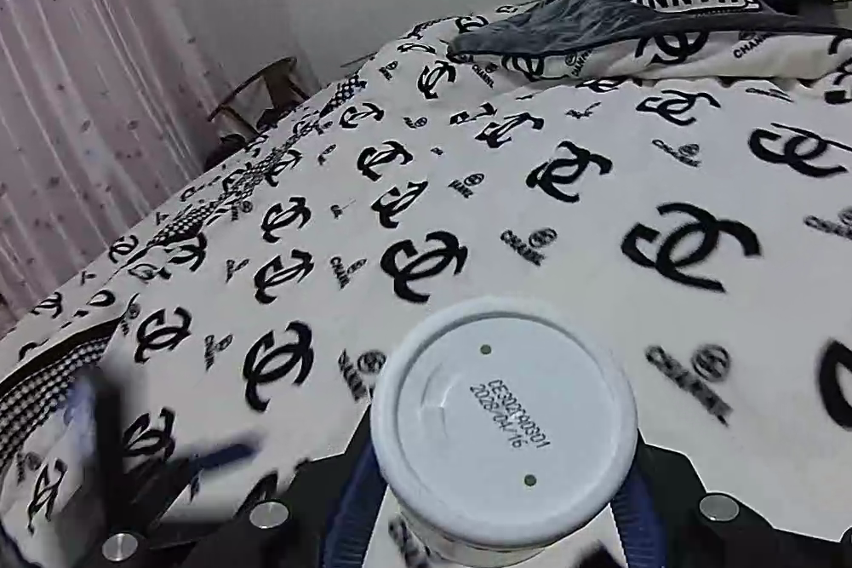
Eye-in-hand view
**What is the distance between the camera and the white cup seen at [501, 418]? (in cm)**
around 9.4 cm

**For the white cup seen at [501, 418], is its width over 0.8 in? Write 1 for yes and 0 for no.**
1

